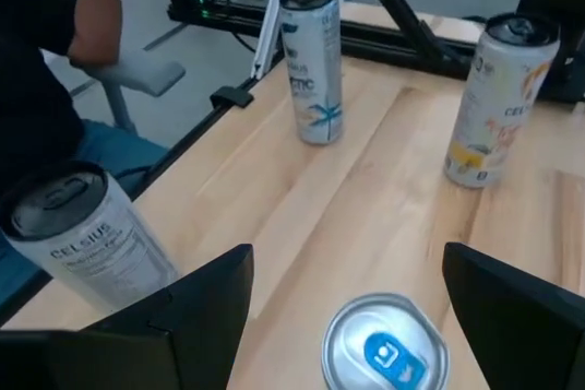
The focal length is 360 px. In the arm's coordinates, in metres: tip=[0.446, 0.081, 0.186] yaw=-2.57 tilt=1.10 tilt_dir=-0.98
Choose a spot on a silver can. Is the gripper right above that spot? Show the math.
Silver can: pixel (383, 346)
Where the gripper would land: (349, 329)
Error right in the picture ≈ 0.014 m
Error up in the picture ≈ -0.008 m
Picture right, in the arm's axes = (cos(yaw), sin(yaw)) = (cos(-2.57), sin(-2.57)) = (-0.841, -0.541)
Picture up, in the arm's axes = (-sin(yaw), cos(yaw)) = (0.541, -0.841)
Move = error right · picture right + error up · picture up = 0.014 · (-0.841, -0.541) + (-0.008) · (0.541, -0.841) = (-0.016, -0.001) m
Target = tip + move = (0.446, 0.081) + (-0.016, -0.001) = (0.430, 0.080) m
Distance to move = √((-0.016)² + (-0.001)²) = 0.016 m
Lined up (within 0.02 m)? 0.016 < 0.02, so yes
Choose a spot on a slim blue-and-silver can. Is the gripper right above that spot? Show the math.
Slim blue-and-silver can: pixel (311, 22)
Where the gripper would land: (349, 329)
Error right in the picture ≈ -0.020 m
Error up in the picture ≈ 0.267 m
Picture right, in the arm's axes = (cos(yaw), sin(yaw)) = (cos(-2.57), sin(-2.57)) = (-0.841, -0.541)
Picture up, in the arm's axes = (-sin(yaw), cos(yaw)) = (0.541, -0.841)
Move = error right · picture right + error up · picture up = -0.020 · (-0.841, -0.541) + 0.267 · (0.541, -0.841) = (0.161, -0.214) m
Target = tip + move = (0.446, 0.081) + (0.161, -0.214) = (0.607, -0.133) m
Distance to move = √(0.161² + (-0.214)²) = 0.268 m
Lined up (within 0.02 m)? 0.268 ≥ 0.02, so no
